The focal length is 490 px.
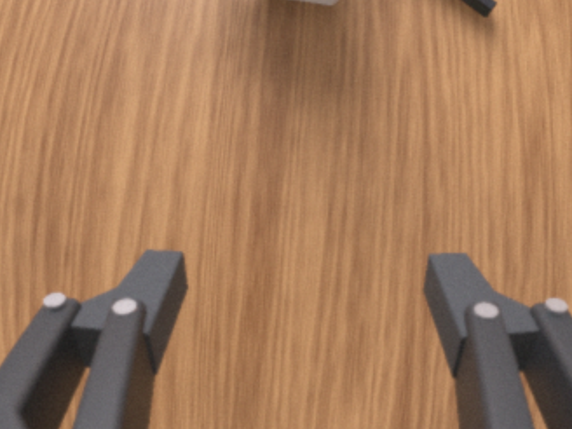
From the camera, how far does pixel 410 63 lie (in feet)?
0.554

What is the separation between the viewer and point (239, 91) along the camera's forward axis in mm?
167

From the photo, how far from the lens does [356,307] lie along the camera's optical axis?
16.4 cm

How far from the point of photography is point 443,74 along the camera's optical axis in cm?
16.9

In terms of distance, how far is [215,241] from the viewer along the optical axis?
0.164m

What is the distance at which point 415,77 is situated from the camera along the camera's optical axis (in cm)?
16.9

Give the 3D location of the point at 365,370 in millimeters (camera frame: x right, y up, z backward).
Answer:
(27, -54, -163)

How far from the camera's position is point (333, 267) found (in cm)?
16.4

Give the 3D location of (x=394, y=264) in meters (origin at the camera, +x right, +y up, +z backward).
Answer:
(0.037, -0.017, -0.165)

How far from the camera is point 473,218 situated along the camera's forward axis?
166mm

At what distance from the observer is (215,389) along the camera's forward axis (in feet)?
0.528
